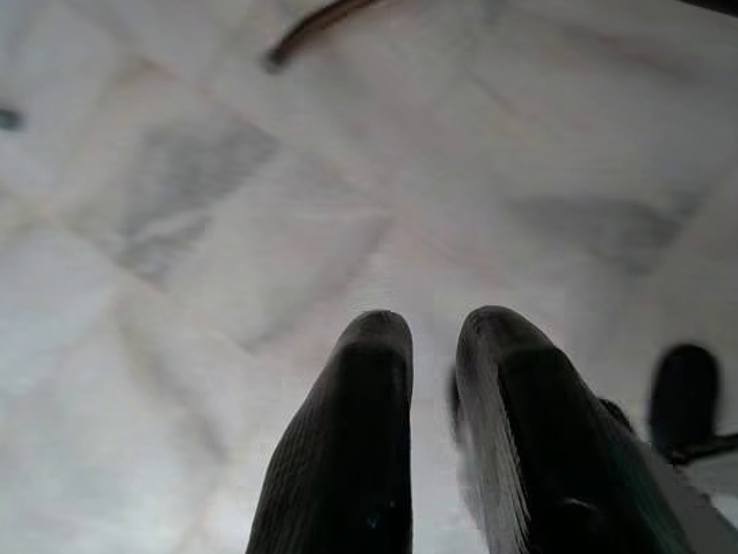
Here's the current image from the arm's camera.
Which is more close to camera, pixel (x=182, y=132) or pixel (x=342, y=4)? pixel (x=342, y=4)
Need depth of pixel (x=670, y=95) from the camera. 752 millimeters
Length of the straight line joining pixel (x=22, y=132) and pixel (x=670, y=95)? 937 millimeters
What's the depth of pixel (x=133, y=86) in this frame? 819 millimeters
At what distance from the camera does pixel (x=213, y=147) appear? 781 millimeters
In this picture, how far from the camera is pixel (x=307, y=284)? 697 millimeters
